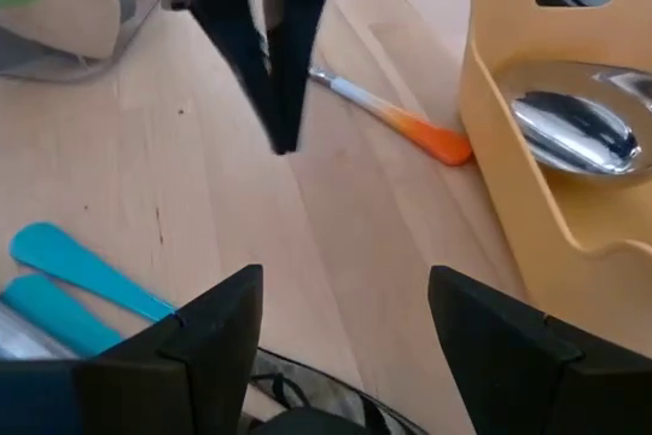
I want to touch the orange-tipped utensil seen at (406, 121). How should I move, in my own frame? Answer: 4.5 centimetres to the right, 2.5 centimetres up, 14.9 centimetres forward
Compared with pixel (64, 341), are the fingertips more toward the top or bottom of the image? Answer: top
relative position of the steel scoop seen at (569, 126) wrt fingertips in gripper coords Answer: 11.6 centimetres to the right, 2.9 centimetres up, 10.0 centimetres forward
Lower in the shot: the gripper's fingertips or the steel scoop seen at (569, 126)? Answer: the gripper's fingertips
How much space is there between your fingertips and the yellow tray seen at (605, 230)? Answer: 16.3 centimetres
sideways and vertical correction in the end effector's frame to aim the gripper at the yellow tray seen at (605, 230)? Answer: 13.7 centimetres to the right, 2.1 centimetres down
